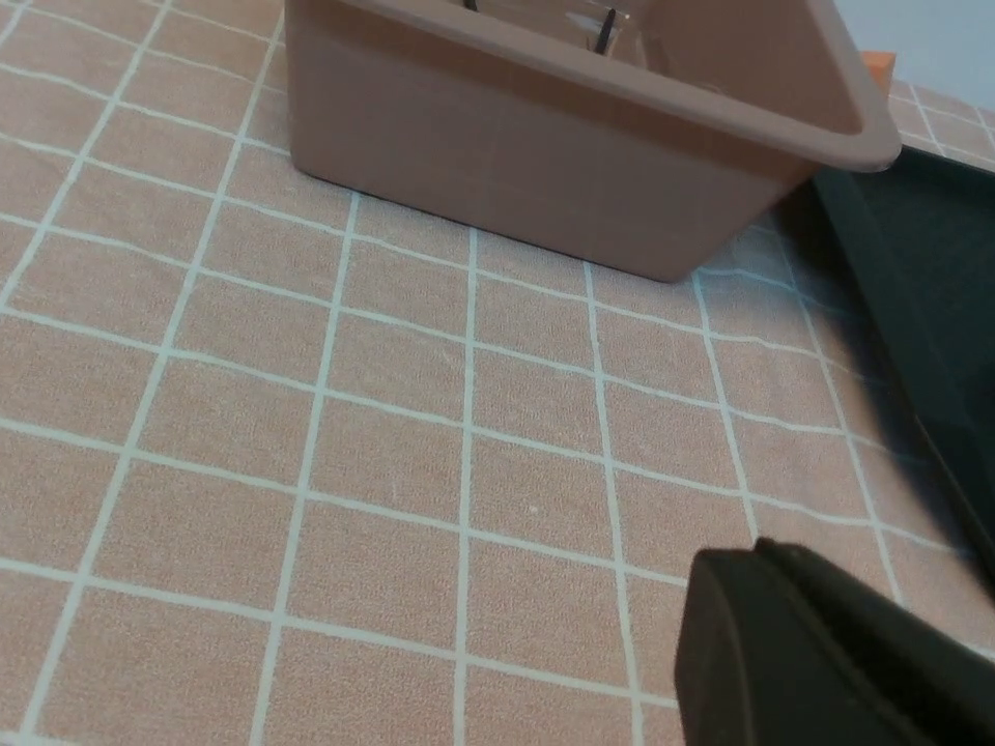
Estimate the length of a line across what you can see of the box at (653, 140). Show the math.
True span: about 20.8 cm
Endpoints: (290, 140), (901, 140)
Apparent span = 901 - 290 = 611 px
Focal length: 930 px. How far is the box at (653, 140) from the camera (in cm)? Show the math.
Depth = focal length * true span / apparent span = 930 * 20.8 / 611 = 31.7 cm
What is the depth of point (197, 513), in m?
0.245
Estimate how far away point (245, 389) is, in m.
0.278
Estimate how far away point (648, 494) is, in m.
0.296
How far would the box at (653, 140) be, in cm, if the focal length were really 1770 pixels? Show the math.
Depth = focal length * true span / apparent span = 1770 * 20.8 / 611 = 60.3 cm
